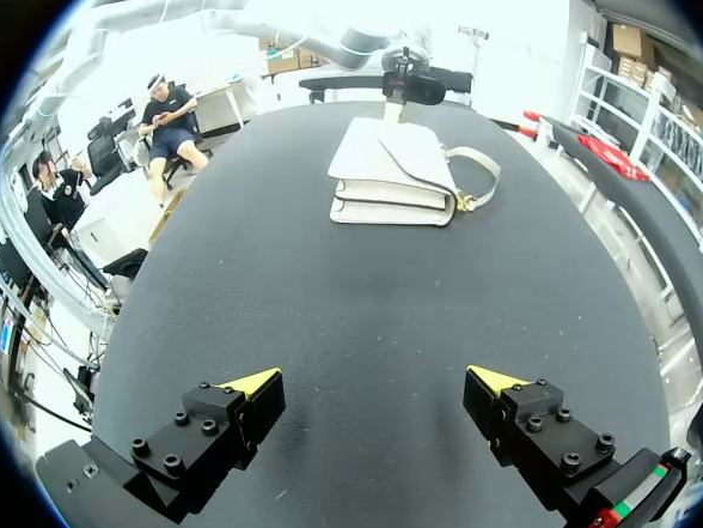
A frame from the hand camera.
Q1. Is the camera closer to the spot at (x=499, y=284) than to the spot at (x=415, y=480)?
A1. No

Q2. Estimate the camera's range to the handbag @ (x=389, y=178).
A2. Roughly 23.9cm

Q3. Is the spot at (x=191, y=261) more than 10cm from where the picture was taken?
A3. Yes

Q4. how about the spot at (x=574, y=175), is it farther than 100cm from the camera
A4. Yes

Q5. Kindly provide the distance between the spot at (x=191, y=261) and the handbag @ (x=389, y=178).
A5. Roughly 23.9cm

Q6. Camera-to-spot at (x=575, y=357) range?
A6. Roughly 15.6cm

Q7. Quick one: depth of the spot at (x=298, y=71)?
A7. Roughly 194.2cm

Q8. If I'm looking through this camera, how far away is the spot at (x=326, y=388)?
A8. Roughly 16.7cm

